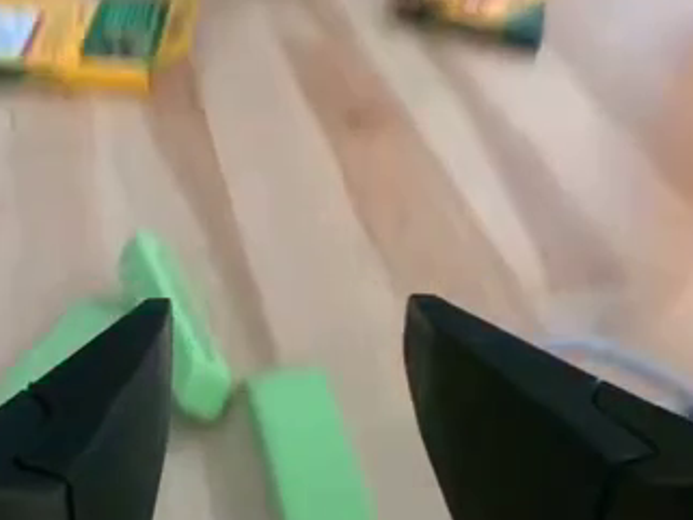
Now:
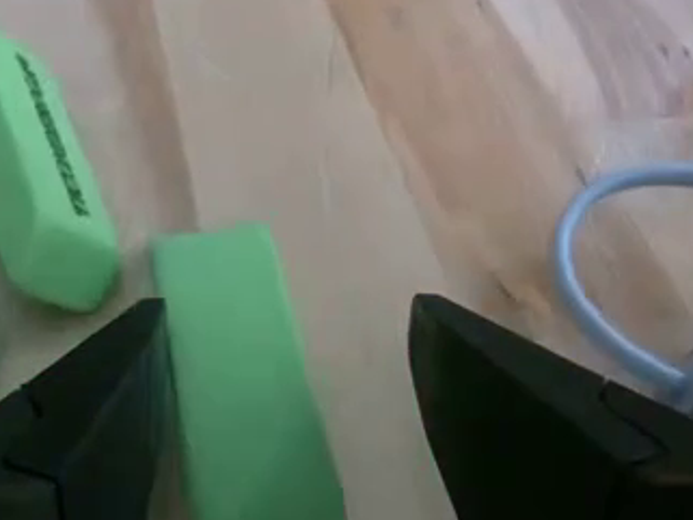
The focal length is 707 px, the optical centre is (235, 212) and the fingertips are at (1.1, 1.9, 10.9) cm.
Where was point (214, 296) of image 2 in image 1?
[291, 415]
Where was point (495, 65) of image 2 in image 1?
[473, 253]
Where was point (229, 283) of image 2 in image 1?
[304, 404]
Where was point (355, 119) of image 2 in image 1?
[381, 297]
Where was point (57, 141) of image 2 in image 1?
[191, 310]
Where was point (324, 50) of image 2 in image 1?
[354, 243]
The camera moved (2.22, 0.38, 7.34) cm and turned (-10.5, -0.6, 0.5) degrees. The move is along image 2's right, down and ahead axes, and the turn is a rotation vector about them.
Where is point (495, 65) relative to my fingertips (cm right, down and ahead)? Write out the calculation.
Match in image 1: (473, 253)
Lens distortion: small
Corrected for the turn = (473, 253) rotated by (10.5, 0.6, -0.5) degrees = (483, 121)
Shift in y = 121 - 65 = 56 px
Pixels from centre = 121 - 212 = -91 px
Depth = (focal length * move down - pixels from centre * move ahead) / shift = (707 * 0.38 - (-91) * 7.34) / 56 = (268.66 - (-667.94)) / 56 = 936.6 / 56 = 16.7 cm
Right of the camera = (x - centre x) * depth / focal length = (495 - 235) * 16.7 / 707 = 6.1 cm
Down from the camera = (y - centre y) * depth / focal length = (65 - 212) * 16.7 / 707 = -3.5 cm
From the fingertips = (right, down, depth) - fingertips = (6.1, -3.5, 16.7) - (1.1, 1.9, 10.9) = (5.0, -5.4, 5.8) cm
Is that point where the fingertips would close? no
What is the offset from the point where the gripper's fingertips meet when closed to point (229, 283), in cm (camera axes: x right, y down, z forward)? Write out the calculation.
Match in image 1: (304, 404)
Lens distortion: small
Corrected for the turn = (304, 404) rotated by (10.5, 0.6, -0.5) degrees = (310, 270)
Shift in x = 310 - 229 = 81 px
Pixels from centre = 310 - 235 = 75 px
Depth = (focal length * move right - pixels from centre * move ahead) / shift = (707 * 2.22 - 75 * 7.34) / 81 = (1569.54 - 550.5) / 81 = 1019.04 / 81 = 12.6 cm
Right of the camera = (x - centre x) * depth / focal length = (229 - 235) * 12.6 / 707 = -0.1 cm
Down from the camera = (y - centre y) * depth / focal length = (283 - 212) * 12.6 / 707 = 1.3 cm
From the fingertips = (right, down, depth) - fingertips = (-0.1, 1.3, 12.6) - (1.1, 1.9, 10.9) = (-1.2, -0.6, 1.7) cm
Is that point where the fingertips would close? no
